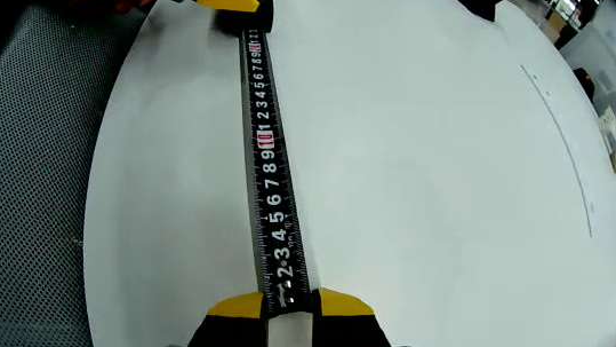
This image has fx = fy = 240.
* **the tape measure located at (277, 229) aperture needed:** 0.9 inches
* **measured depth of the tape measure located at (277, 229):** 4.7 inches
